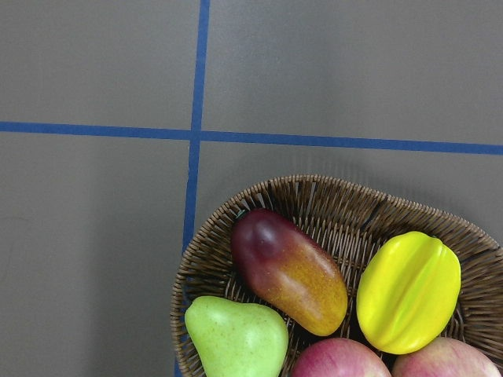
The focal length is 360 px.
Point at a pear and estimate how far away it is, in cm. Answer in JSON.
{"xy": [240, 339], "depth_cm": 27.6}
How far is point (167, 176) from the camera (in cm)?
35.7
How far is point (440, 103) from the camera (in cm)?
36.8
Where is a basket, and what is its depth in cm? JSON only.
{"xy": [350, 217], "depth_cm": 33.5}
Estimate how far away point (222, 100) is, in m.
0.364
